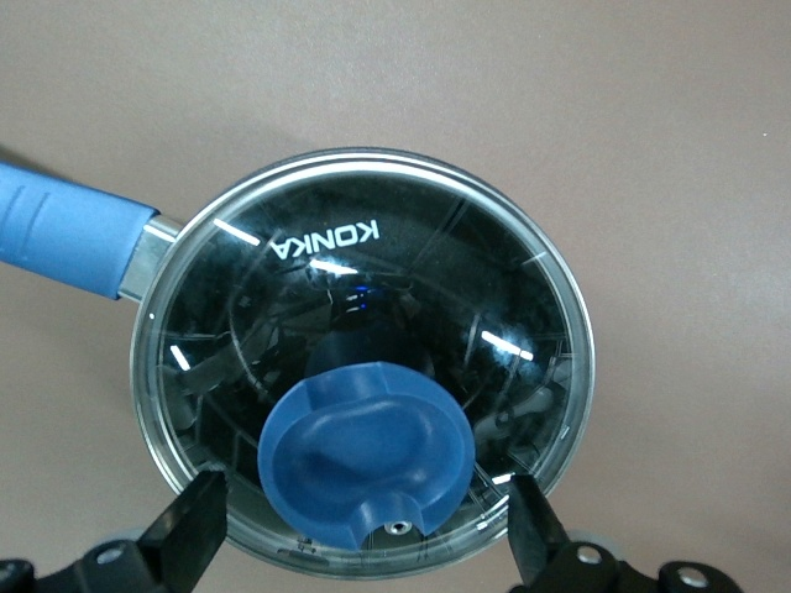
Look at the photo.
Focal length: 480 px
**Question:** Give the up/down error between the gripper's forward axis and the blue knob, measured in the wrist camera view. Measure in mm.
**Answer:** up 23

